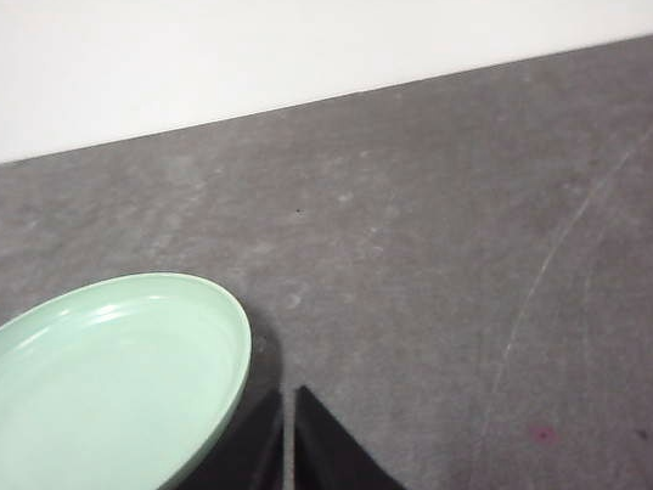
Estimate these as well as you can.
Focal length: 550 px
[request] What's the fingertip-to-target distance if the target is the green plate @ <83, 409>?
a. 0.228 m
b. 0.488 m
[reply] a.
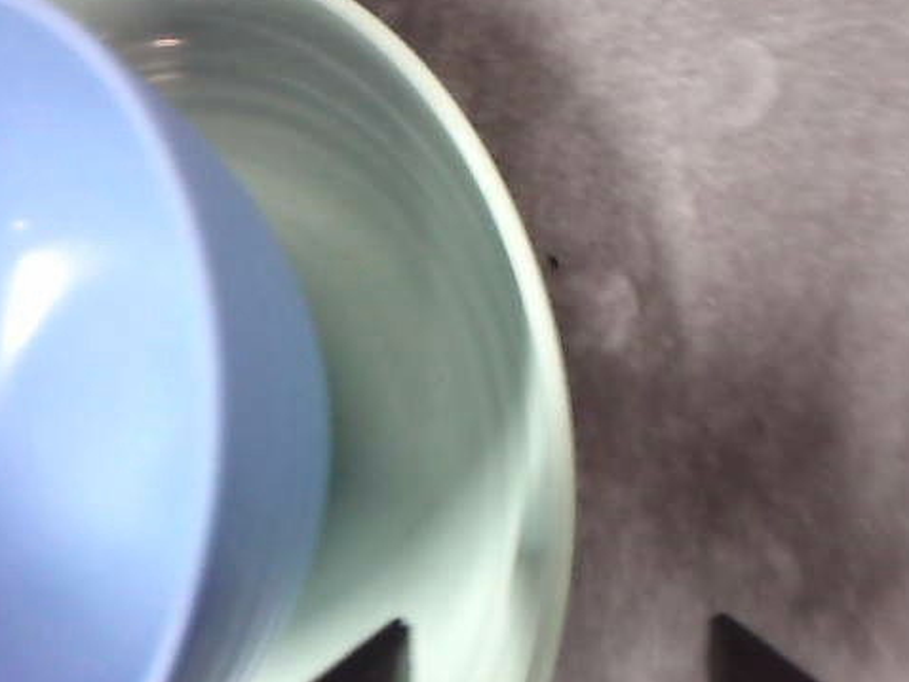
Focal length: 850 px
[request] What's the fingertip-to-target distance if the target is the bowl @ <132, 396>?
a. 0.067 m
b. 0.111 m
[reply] b.
